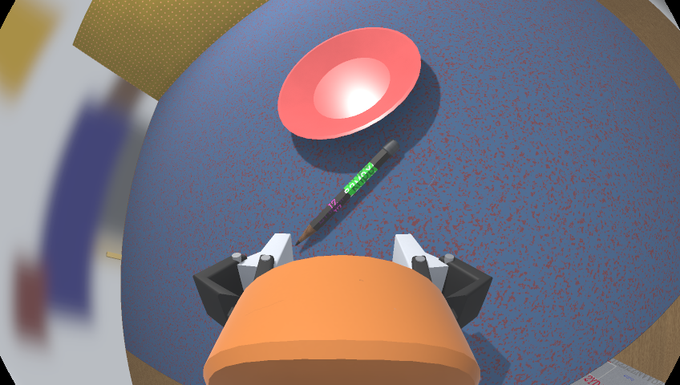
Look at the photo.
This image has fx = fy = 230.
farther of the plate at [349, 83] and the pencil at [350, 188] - the plate
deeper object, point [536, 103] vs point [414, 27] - point [414, 27]
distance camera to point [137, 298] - 31.9cm
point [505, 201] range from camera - 13.3cm
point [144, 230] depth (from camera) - 36.4cm
